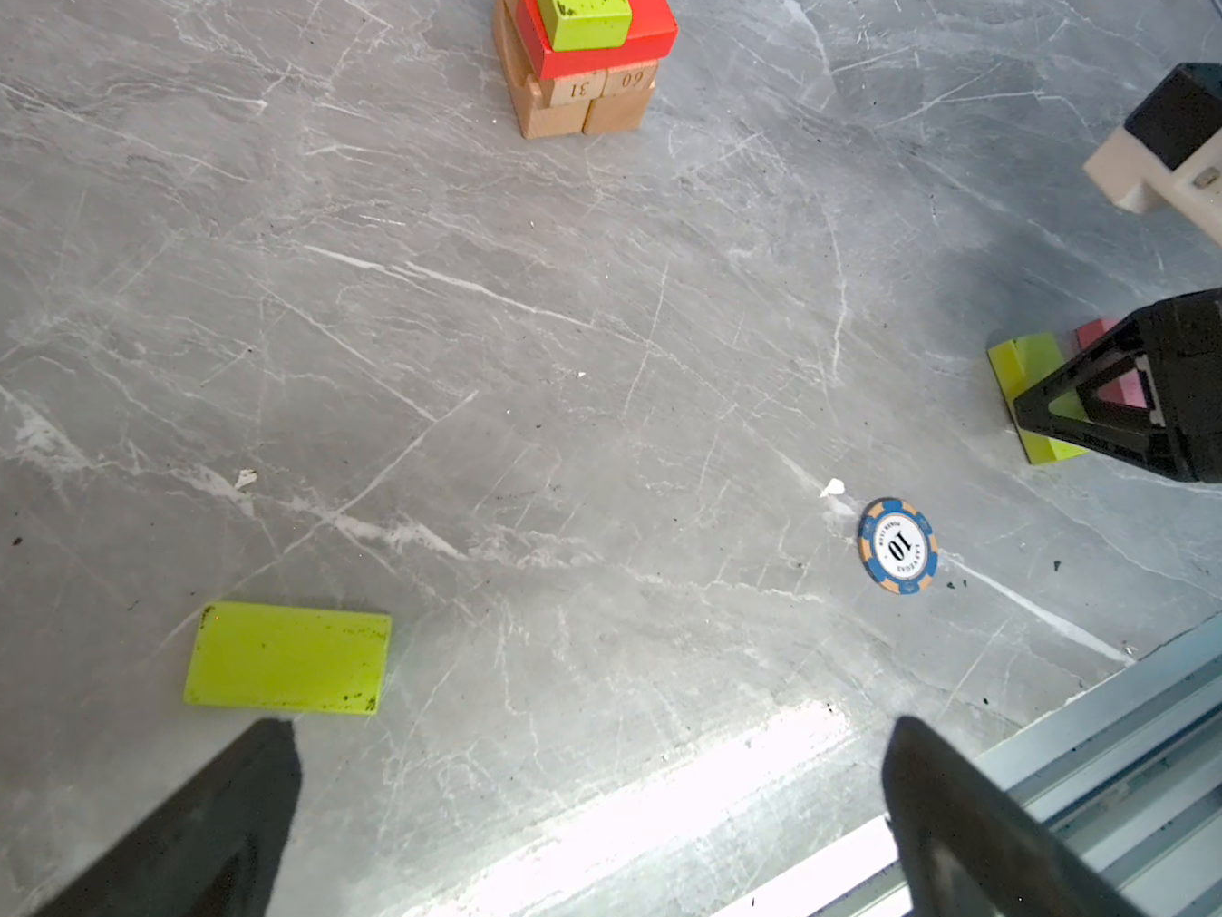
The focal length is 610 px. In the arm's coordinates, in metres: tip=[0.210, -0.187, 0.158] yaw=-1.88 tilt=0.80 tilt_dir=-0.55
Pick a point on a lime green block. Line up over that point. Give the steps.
Lime green block: at (277, 658)
Spot straight below the gripper: (491, 670)
Error right in the image ≈ -0.071 m
Error up in the image ≈ 0.006 m
Image right, in the arm's axes = (cos(yaw), sin(yaw)) = (cos(-1.88), sin(-1.88)) = (-0.304, -0.953)
Image up, in the arm's axes = (-sin(yaw), cos(yaw)) = (0.953, -0.304)
Move = error right · image right + error up · image up = -0.071 · (-0.304, -0.953) + 0.006 · (0.953, -0.304) = (0.027, 0.066) m
New position = tip + move = (0.210, -0.187) + (0.027, 0.066) = (0.237, -0.121) m
Distance to move = √(0.027² + 0.066²) = 0.071 m
Lined up to begin with (within 0.02 m)? 0.071 ≥ 0.02, so no
